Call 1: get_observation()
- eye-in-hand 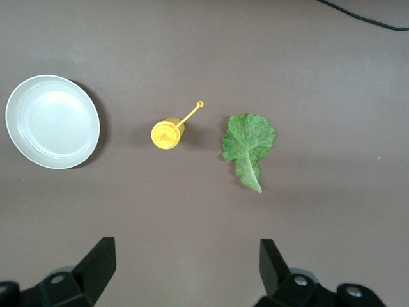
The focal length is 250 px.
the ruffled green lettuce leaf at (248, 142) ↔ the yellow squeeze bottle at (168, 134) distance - 8.0 in
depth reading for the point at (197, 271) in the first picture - 24.6 in
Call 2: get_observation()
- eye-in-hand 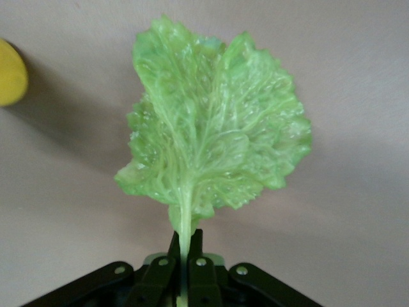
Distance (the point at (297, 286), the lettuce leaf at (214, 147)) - 5.9 in
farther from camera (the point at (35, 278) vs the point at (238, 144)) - The point at (35, 278)
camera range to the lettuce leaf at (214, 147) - 5.4 in
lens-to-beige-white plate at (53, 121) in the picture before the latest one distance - 21.1 in
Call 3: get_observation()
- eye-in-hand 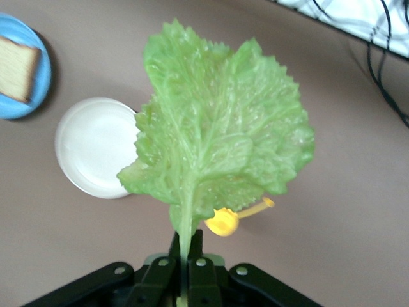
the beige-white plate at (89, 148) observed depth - 20.2 in
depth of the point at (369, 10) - 17.8 in
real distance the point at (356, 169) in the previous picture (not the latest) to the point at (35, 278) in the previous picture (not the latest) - 11.4 in
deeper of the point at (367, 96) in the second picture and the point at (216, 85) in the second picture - The point at (367, 96) in the second picture
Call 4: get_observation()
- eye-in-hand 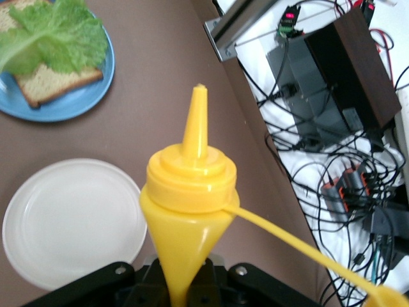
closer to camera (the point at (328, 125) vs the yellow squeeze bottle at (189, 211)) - The yellow squeeze bottle at (189, 211)
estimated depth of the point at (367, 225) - 23.0 in
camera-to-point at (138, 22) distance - 17.0 in
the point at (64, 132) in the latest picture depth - 15.2 in
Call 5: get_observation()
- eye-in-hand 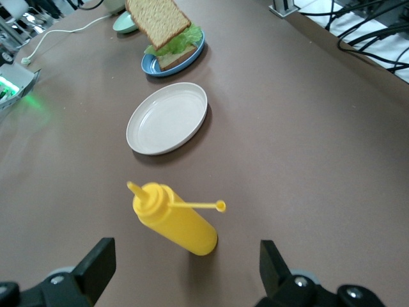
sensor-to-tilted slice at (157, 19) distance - 24.2 in
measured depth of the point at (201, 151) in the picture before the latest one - 4.0 in
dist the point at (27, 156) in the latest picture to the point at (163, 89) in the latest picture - 18.7 in
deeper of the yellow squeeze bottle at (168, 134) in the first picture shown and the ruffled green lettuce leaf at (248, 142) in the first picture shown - The ruffled green lettuce leaf
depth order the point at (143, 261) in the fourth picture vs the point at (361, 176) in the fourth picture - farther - The point at (361, 176) in the fourth picture
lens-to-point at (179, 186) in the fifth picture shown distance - 17.5 in
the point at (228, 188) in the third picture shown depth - 5.8 in
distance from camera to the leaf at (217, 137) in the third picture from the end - 5.3 in
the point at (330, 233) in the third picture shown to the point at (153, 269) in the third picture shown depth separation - 15.6 in
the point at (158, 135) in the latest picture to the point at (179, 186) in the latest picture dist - 5.7 in
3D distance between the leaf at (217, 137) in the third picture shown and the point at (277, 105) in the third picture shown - 1.5 in
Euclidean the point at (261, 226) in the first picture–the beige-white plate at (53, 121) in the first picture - 21.0 in
